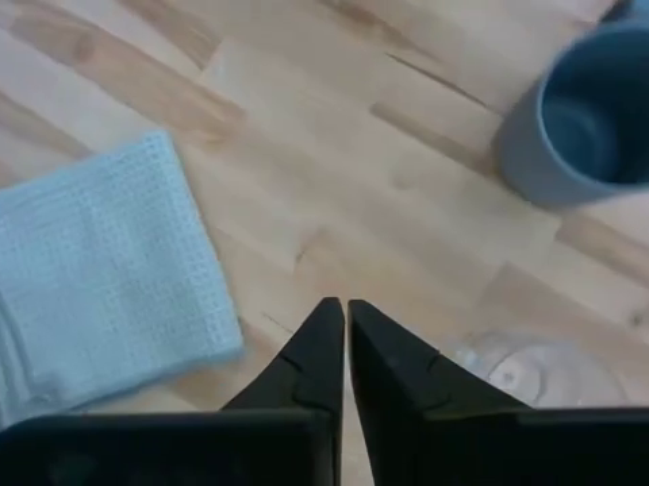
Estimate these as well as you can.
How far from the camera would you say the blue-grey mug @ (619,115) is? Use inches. That's 11.0 inches.
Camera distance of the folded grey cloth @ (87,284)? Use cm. It's about 32.0 centimetres away.
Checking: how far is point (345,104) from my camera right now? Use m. Somewhere near 0.323 metres.
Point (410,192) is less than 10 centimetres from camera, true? No.
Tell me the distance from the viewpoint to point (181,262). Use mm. 306 millimetres.
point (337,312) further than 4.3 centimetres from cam Yes.
